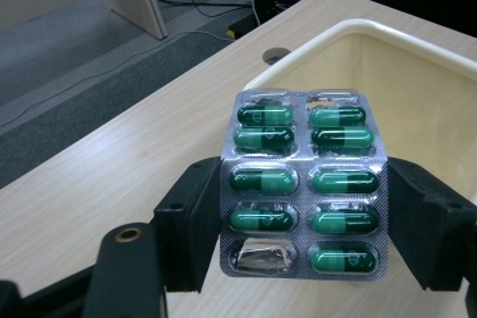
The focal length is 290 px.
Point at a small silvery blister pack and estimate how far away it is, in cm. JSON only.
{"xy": [305, 176], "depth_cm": 9.5}
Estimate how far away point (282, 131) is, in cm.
9.8
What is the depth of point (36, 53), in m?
1.55
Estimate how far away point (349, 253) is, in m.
0.09
